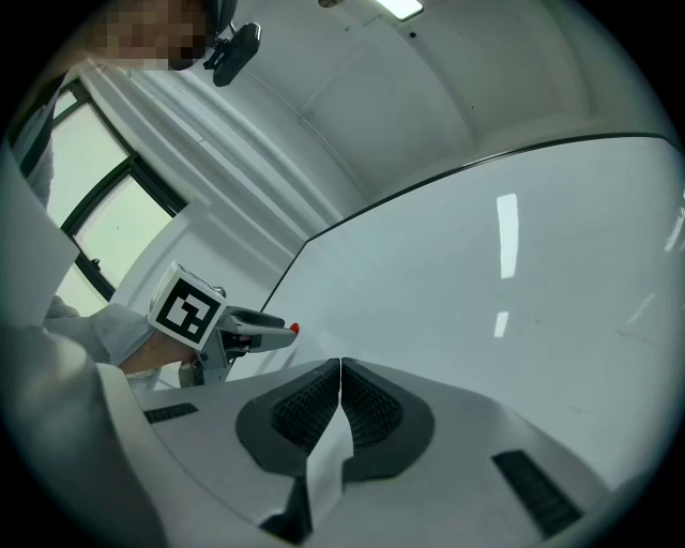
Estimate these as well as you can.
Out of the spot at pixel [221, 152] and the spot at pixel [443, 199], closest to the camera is the spot at pixel [443, 199].
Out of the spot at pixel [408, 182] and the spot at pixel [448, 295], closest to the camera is the spot at pixel [448, 295].
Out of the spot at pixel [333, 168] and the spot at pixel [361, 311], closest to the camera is the spot at pixel [361, 311].
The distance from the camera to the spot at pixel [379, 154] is 160 centimeters.
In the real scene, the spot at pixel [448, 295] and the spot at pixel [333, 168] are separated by 193 centimeters, point to point.
